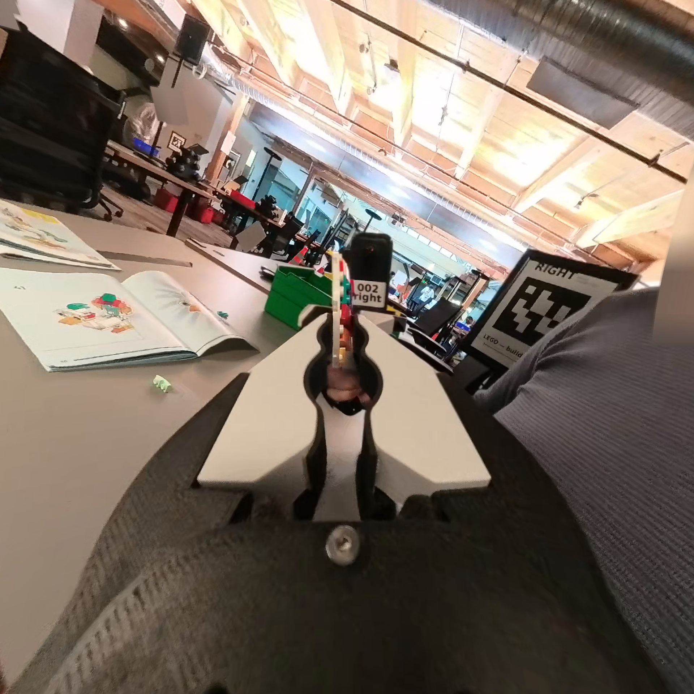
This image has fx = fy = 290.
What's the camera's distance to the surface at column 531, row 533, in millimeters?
Approximately 56 mm
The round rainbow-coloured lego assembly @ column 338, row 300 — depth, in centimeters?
Approximately 13.5 cm
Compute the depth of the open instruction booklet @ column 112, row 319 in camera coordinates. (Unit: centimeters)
Approximately 30.2 cm
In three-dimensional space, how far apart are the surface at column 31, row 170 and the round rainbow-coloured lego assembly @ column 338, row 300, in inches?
Approximately 88.7 in
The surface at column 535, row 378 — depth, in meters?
Approximately 0.313 m
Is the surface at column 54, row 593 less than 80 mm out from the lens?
No
